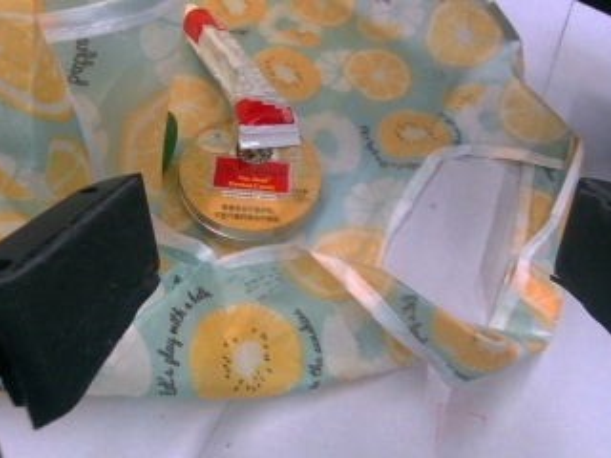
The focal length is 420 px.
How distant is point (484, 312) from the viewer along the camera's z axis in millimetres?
217

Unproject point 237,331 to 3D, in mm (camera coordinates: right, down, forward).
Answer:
(-28, 43, 174)

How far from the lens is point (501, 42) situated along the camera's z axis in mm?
278

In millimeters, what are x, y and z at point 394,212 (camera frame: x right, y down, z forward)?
(49, -9, 224)

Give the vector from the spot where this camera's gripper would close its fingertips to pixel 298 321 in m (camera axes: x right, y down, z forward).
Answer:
(-0.013, 0.045, 0.072)

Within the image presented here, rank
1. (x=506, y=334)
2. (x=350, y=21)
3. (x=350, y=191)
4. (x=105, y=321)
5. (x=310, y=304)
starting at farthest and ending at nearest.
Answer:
(x=350, y=21) → (x=350, y=191) → (x=506, y=334) → (x=310, y=304) → (x=105, y=321)

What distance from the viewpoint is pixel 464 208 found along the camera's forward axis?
245 millimetres

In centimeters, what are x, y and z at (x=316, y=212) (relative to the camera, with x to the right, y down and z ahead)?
(0.6, -0.9, 22.5)

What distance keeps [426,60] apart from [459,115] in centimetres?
5.2

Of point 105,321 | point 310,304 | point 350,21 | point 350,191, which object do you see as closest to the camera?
point 105,321

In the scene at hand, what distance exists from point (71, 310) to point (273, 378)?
0.386ft

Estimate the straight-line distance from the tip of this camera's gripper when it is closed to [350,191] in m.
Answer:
0.131

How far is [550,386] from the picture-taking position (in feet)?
0.670

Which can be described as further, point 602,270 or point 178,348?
point 178,348

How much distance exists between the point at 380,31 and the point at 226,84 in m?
0.142

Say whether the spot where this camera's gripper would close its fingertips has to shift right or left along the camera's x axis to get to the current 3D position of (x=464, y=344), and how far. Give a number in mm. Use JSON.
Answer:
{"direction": "right", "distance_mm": 50}

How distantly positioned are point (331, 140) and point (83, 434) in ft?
0.626

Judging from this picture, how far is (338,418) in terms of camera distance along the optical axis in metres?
0.184

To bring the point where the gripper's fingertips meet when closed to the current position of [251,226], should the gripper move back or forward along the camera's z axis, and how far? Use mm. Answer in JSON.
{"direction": "forward", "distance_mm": 86}

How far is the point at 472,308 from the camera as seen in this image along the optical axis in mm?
216

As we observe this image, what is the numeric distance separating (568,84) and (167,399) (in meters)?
0.353

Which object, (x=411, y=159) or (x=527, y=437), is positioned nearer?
(x=527, y=437)

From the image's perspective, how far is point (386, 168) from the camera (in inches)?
9.68

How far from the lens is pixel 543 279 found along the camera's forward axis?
21.0cm

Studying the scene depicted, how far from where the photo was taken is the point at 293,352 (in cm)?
17.5

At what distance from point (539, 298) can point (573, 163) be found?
0.086 meters

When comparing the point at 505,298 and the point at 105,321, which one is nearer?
the point at 105,321
